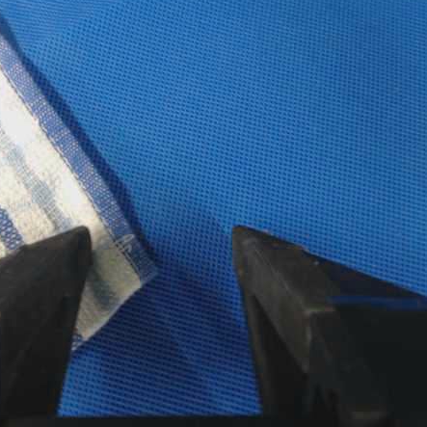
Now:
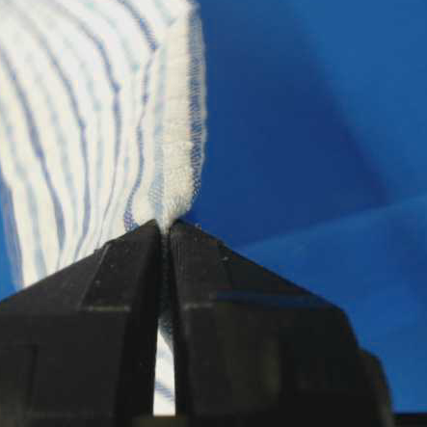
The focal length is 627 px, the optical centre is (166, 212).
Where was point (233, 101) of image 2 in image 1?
out of view
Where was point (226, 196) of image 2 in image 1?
out of view
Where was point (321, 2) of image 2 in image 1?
out of view
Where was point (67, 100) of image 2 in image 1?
out of view
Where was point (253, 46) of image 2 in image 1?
out of view
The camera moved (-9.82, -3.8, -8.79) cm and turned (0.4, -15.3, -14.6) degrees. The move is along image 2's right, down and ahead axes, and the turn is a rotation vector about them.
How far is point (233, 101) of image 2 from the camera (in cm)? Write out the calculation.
In image 1: out of view, so can't triangulate
Depth ≈ 31.2 cm
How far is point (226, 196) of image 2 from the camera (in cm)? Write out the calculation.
In image 1: out of view, so can't triangulate
Depth ≈ 29.5 cm
